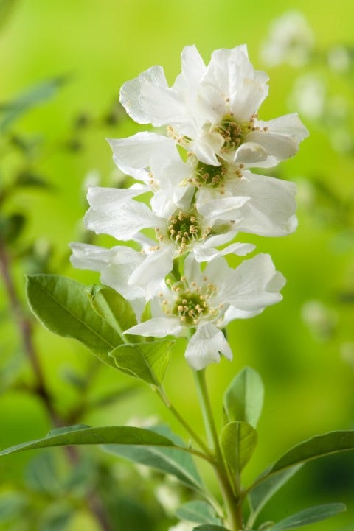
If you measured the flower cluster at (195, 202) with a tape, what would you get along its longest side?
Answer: 7.3 centimetres
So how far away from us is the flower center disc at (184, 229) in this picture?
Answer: 26.4 centimetres
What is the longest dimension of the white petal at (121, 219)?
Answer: 1.8 centimetres
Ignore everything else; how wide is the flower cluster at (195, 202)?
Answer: 4.8 centimetres
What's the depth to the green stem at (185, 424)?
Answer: 27.0 centimetres
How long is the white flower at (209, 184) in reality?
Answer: 4.5 centimetres
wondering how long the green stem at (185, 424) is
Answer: 2.3 centimetres
